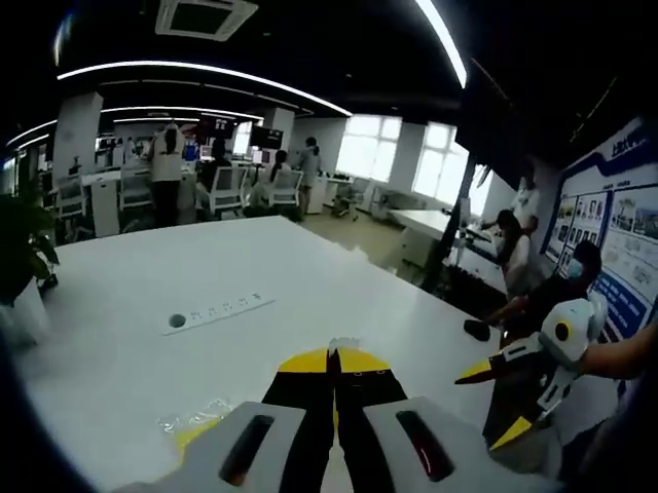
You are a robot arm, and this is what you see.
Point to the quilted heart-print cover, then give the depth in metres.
I can't spot any quilted heart-print cover.
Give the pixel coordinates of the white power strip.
(x=218, y=311)
